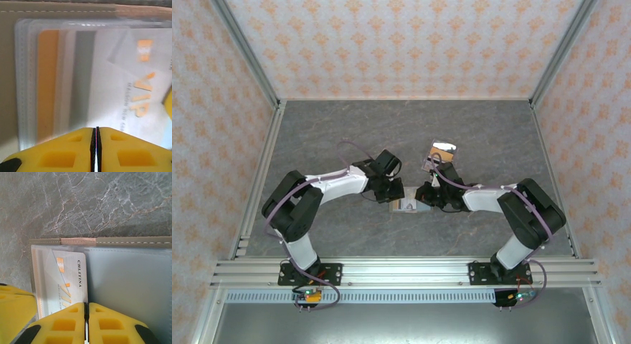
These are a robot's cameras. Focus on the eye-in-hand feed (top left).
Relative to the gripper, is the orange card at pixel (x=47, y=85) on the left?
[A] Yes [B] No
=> A
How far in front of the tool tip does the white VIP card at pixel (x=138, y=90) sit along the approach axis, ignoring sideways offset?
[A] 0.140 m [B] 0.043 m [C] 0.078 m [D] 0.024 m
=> D
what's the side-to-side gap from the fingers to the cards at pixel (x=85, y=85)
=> 0.005 m to the left
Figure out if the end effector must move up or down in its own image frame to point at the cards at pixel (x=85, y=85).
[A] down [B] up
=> B
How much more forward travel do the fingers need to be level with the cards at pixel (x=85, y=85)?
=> 0.012 m
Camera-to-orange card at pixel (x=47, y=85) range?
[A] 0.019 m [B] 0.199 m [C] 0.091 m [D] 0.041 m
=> C
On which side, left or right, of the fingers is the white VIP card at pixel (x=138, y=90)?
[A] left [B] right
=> B
